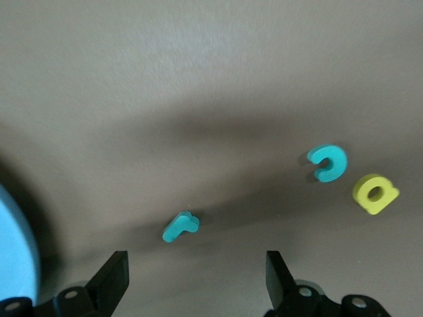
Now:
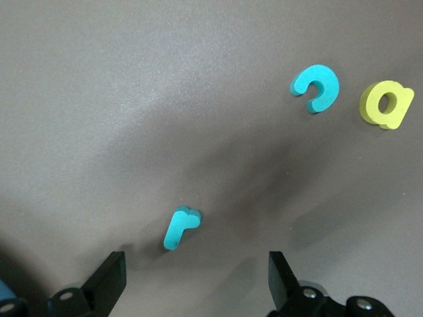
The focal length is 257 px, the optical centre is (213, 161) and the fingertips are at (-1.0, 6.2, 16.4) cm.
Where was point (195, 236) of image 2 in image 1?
[191, 237]
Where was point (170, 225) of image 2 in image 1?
[172, 223]
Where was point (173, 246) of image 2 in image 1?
[170, 239]
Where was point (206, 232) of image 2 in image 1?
[201, 237]
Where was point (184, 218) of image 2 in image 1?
[185, 222]
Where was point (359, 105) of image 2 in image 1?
[354, 187]
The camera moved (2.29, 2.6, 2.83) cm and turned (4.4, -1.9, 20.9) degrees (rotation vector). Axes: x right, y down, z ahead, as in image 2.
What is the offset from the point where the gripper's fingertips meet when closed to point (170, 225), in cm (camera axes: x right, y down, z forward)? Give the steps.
Match in image 1: (172, 223)
Lens distortion: small
With the camera's turn undone = (172, 223) rotated by (-4.4, 1.9, -20.9) degrees = (209, 253)
Disparity in x = 209 - 170 = 39 px
Pixels from centre = 209 - 213 = -4 px
Depth = (focal length * move right - pixels from centre * move ahead) / disparity = (257 * 2.29 - (-4) * 2.83) / 39 = (588.53 - (-11.32)) / 39 = 599.85 / 39 = 15.4 cm
Right of the camera = (x - centre x) * depth / focal length = (170 - 213) * 15.4 / 257 = -2.6 cm
Down from the camera = (y - centre y) * depth / focal length = (225 - 161) * 15.4 / 257 = 3.8 cm
From the fingertips = (right, down, depth) - fingertips = (-2.6, 3.8, 15.4) - (-1.0, 6.2, 16.4) = (-1.6, -2.4, -1.0) cm
Between the fingers? no
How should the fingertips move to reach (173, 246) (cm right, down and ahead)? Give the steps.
Match in image 1: (170, 239)
Lens distortion: small
With the camera's turn undone = (170, 239) rotated by (-4.4, 1.9, -20.9) degrees = (212, 269)
Disparity in x = 212 - 173 = 39 px
Pixels from centre = 212 - 213 = -1 px
Depth = (focal length * move right - pixels from centre * move ahead) / disparity = (257 * 2.29 - (-1) * 2.83) / 39 = (588.53 - (-2.83)) / 39 = 591.36 / 39 = 15.2 cm
Right of the camera = (x - centre x) * depth / focal length = (173 - 213) * 15.2 / 257 = -2.4 cm
Down from the camera = (y - centre y) * depth / focal length = (246 - 161) * 15.2 / 257 = 5.0 cm
From the fingertips = (right, down, depth) - fingertips = (-2.4, 5.0, 15.2) - (-1.0, 6.2, 16.4) = (-1.4, -1.2, -1.2) cm
Between the fingers? maybe
